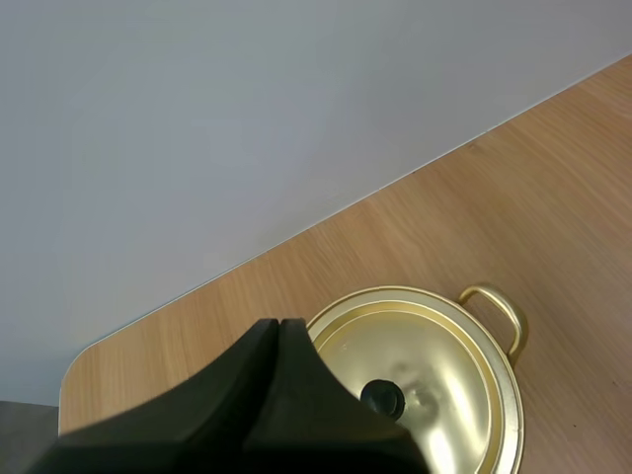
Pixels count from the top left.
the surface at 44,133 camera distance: 24.8 cm
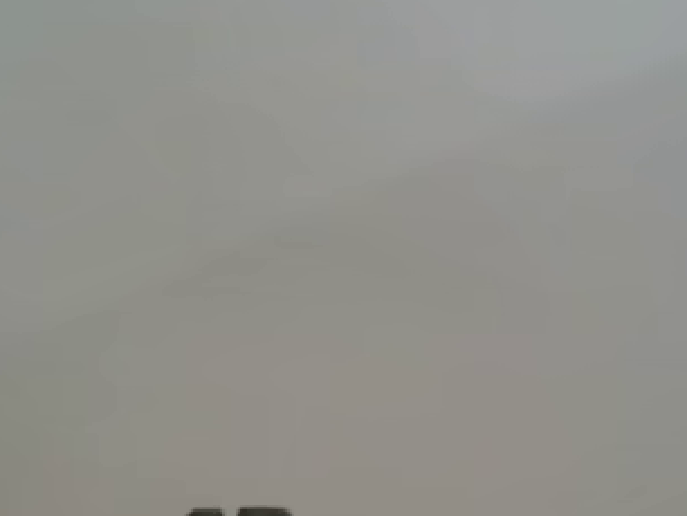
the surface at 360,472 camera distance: 33.1 cm
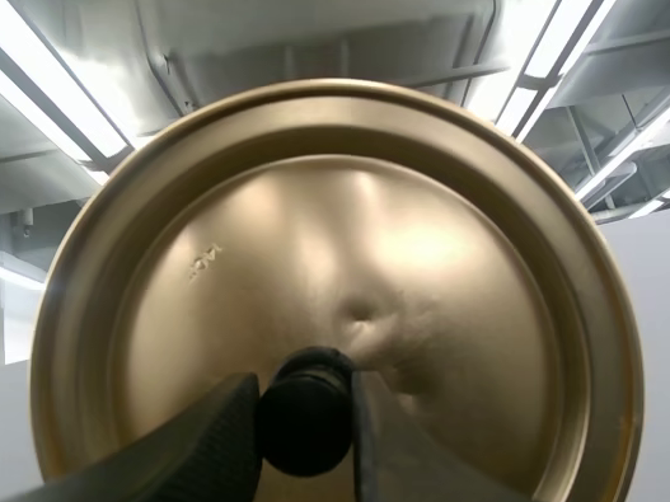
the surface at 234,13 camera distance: 195.7 cm
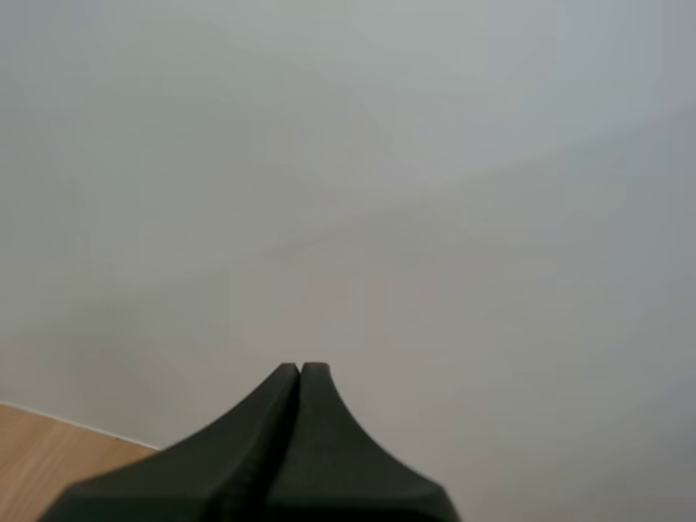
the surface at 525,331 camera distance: 30.7 cm
